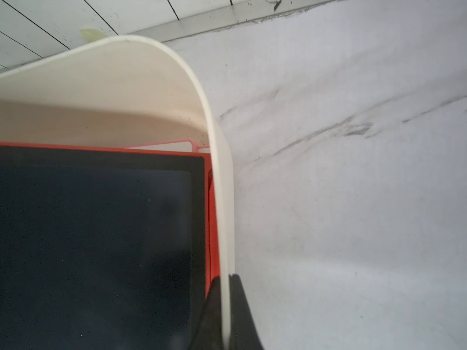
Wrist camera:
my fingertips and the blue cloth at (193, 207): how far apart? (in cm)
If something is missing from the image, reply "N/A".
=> N/A
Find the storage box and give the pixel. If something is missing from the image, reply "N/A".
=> (98, 87)
